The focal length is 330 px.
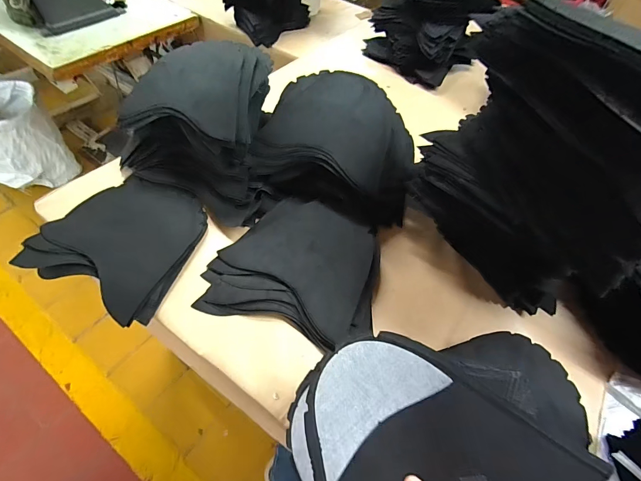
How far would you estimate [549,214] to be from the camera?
0.390 metres

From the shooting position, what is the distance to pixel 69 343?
116.5 cm

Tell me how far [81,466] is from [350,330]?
106.0cm

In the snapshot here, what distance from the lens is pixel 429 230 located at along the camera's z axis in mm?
644

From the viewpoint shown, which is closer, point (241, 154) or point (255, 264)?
point (255, 264)

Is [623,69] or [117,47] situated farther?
[117,47]

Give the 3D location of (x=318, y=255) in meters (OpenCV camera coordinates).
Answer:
(-0.003, 0.025, 0.552)

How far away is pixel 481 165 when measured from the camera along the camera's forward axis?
478 mm

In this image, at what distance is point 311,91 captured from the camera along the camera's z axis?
2.031 ft

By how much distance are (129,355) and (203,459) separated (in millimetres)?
433

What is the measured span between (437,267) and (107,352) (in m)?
1.163

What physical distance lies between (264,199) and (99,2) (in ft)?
3.443

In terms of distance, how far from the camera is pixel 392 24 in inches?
39.53

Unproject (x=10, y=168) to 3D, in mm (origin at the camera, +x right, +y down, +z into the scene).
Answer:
(-1318, -308, 1401)

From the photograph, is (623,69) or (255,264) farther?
(255,264)

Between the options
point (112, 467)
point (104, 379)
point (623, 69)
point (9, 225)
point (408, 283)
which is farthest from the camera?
point (9, 225)

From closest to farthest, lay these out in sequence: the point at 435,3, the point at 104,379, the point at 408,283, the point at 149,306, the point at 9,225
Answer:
the point at 149,306 → the point at 408,283 → the point at 435,3 → the point at 104,379 → the point at 9,225

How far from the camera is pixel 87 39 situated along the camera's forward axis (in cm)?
104.5

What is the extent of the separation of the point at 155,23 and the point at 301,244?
43.33 inches

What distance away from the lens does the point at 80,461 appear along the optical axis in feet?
3.282

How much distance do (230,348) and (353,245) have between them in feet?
0.839

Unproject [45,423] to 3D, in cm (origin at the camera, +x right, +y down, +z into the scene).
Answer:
(-88.6, 59.1, 106.3)

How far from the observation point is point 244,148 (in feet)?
2.040
